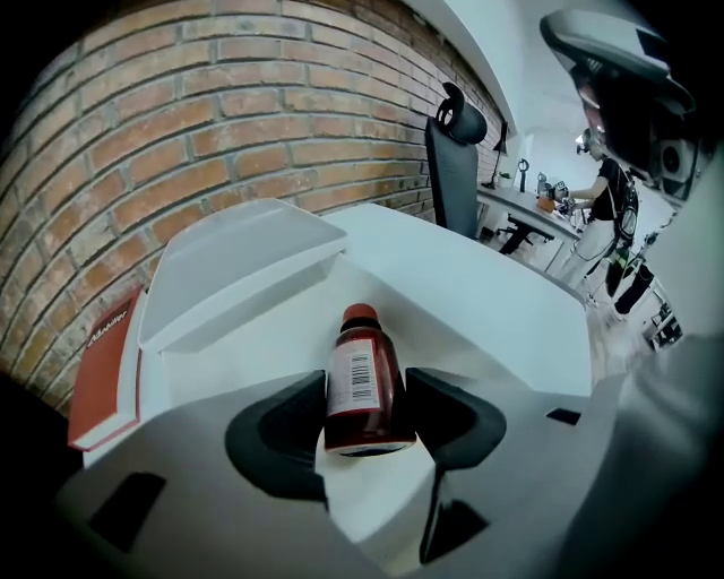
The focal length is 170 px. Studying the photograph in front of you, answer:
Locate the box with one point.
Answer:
(214, 355)

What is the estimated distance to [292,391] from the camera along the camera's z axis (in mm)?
65

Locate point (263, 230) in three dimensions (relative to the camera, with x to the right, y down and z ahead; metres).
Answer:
(-0.111, -0.066, 0.169)

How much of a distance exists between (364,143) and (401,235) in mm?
291

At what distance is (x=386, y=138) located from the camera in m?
0.40

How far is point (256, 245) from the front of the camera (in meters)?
0.14

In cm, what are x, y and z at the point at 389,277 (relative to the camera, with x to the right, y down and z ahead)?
(3.7, -1.6, 23.7)

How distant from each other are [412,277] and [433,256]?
77mm

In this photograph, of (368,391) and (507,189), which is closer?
(368,391)

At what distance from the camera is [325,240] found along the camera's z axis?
142 millimetres

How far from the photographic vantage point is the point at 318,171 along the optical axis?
1.118ft

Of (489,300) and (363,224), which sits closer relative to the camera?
(489,300)

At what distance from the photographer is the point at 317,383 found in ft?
0.26

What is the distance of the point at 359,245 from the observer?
0.31 m

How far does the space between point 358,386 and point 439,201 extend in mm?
490

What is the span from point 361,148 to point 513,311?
488 mm

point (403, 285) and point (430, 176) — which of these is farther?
point (430, 176)

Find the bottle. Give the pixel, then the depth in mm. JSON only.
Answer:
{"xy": [365, 383], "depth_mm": 79}

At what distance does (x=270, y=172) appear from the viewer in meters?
0.28
